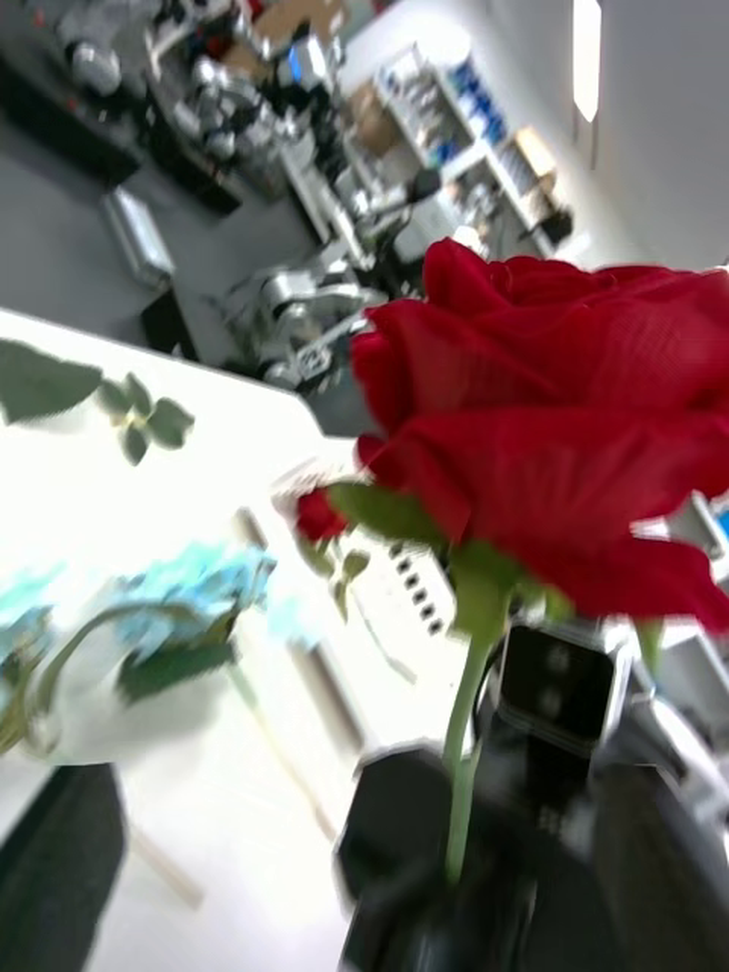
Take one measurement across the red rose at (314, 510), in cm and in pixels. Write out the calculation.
Actual size ≈ 6.2 cm
Endpoints: (307, 495), (328, 539)
Apparent size = √((328 − 307)² + (539 − 495)²) = 49 px
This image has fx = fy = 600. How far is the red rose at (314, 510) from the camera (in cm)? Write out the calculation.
Distance = focal length × actual size ÷ apparent size = 600 × 6.2 ÷ 49 = 75.9 cm
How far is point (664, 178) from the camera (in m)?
4.204
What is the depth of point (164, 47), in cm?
384.7
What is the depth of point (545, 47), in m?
4.838
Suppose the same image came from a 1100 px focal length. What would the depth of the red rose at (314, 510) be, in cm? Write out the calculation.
Distance = focal length × actual size ÷ apparent size = 1100 × 6.2 ÷ 49 = 139.2 cm
